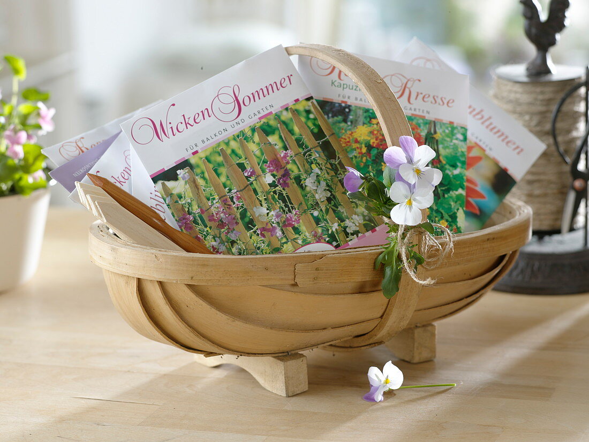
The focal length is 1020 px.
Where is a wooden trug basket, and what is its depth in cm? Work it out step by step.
Position in the image: (301, 284)
Edges: (125, 317), (528, 239)
Size in pixels = √((528 − 125)² + (317 − 239)²) = 410 px
Actual size ≈ 25.6 cm
Depth = focal length × actual size / size in pixels = 1020 × 25.6 / 410 = 63.7 cm
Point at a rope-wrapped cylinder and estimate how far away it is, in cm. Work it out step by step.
Position in the image: (537, 122)
Edges: (537, 81), (552, 229)
Size in pixels = √((552 − 537)² + (229 − 81)²) = 149 px
Actual size ≈ 12.8 cm
Depth = focal length × actual size / size in pixels = 1020 × 12.8 / 149 = 87.6 cm
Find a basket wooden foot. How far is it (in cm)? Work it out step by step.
Position in the image: (269, 371)
Edges: (196, 355), (306, 379)
Size in pixels = √((306 − 196)² + (379 − 355)²) = 113 px
Actual size ≈ 7.4 cm
Depth = focal length × actual size / size in pixels = 1020 × 7.4 / 113 = 66.8 cm
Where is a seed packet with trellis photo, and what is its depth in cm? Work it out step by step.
Position in the image: (248, 162)
Edges: (160, 104), (358, 235)
Size in pixels = √((358 − 160)² + (235 − 104)²) = 237 px
Actual size ≈ 15.8 cm
Depth = focal length × actual size / size in pixels = 1020 × 15.8 / 237 = 68.0 cm
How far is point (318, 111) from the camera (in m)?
0.704
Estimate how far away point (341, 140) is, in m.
0.707
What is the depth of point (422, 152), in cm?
60.2
